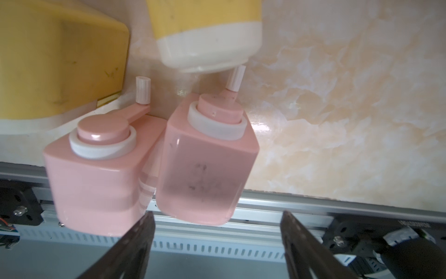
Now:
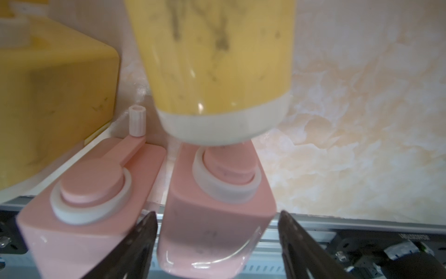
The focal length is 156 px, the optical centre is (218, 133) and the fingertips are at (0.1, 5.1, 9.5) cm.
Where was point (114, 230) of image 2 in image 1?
[122, 166]
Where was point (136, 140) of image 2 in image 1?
[142, 107]
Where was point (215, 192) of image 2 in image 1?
[206, 129]
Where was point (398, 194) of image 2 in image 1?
[394, 176]
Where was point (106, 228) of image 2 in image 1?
[115, 164]
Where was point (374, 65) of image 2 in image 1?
[358, 40]
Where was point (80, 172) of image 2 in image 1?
[94, 119]
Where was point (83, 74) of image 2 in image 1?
[99, 38]
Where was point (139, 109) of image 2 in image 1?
[145, 78]
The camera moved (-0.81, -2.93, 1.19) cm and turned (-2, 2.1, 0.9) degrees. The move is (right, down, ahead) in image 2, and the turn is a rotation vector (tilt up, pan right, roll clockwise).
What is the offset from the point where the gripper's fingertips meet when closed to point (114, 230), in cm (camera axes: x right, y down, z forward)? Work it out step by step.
In image 1: (122, 166)
Lens distortion: small
Without the rotation = (122, 166) rotated by (2, -2.1, -0.9) degrees = (115, 163)
Disparity in y = 163 − 230 = -67 px
Pixels from centre = 163 − 133 = 30 px
Depth = (focal length × move down − pixels from centre × move ahead) ÷ disparity = (156 × (-2.93) − 30 × 1.19) ÷ (-67) = (-457.08 − 35.7) ÷ (-67) = -492.78 ÷ (-67) = 7.4 cm
Right of the camera ≈ -4.9 cm
Down from the camera ≈ 4.3 cm
Offset = (right, down, depth) − fingertips = (-4.9, 4.3, 7.4) − (0.1, 5.1, 9.5) = (-5.0, -0.8, -2.1) cm
Between the fingers? maybe
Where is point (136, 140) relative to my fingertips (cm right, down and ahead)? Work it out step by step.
In image 1: (142, 107)
Lens distortion: small
Without the rotation = (142, 107) rotated by (2, -2.1, -0.9) degrees = (134, 102)
Disparity in y = 102 − 140 = -38 px
Pixels from centre = 102 − 133 = -31 px
Depth = (focal length × move down − pixels from centre × move ahead) ÷ disparity = (156 × (-2.93) − (-31) × 1.19) ÷ (-38) = (-457.08 − (-36.89)) ÷ (-38) = -420.19 ÷ (-38) = 11.1 cm
Right of the camera = (x − centre x) × depth ÷ focal length = (136 − 218) × 11.1 ÷ 156 = -5.8 cm
Down from the camera = (y − centre y) × depth ÷ focal length = (140 − 133) × 11.1 ÷ 156 = 0.5 cm
Offset = (right, down, depth) − fingertips = (-5.8, 0.5, 11.1) − (0.1, 5.1, 9.5) = (-5.9, -4.6, 1.6) cm
Between the fingers? no
